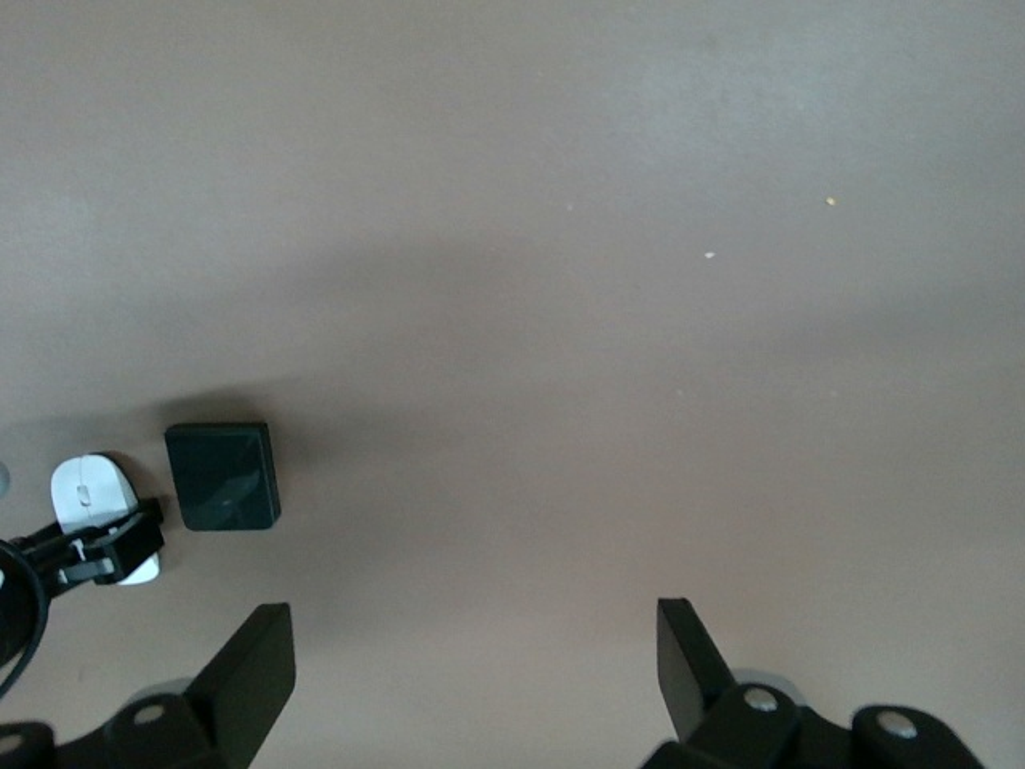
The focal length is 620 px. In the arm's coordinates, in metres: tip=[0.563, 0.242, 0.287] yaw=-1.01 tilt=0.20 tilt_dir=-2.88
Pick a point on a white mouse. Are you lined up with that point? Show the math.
White mouse: pixel (90, 489)
Going straight down, the gripper lands at: (519, 349)
Error right in the picture ~ -0.322 m
Error up in the picture ~ -0.100 m
Picture right, in the arm's axes = (cos(yaw), sin(yaw)) = (cos(-1.01), sin(-1.01)) = (0.532, -0.847)
Picture up, in the arm's axes = (-sin(yaw), cos(yaw)) = (0.847, 0.532)
Move = error right * picture right + error up * picture up = -0.322 * (0.532, -0.847) + (-0.100) * (0.847, 0.532) = (-0.256, 0.220) m
Target = tip + move = (0.563, 0.242) + (-0.256, 0.220) = (0.307, 0.462) m
Length of the move = sqrt((-0.256)**2 + 0.220**2) = 0.338 m
Lined up (within 0.02 m)? 0.338 >= 0.02, so no
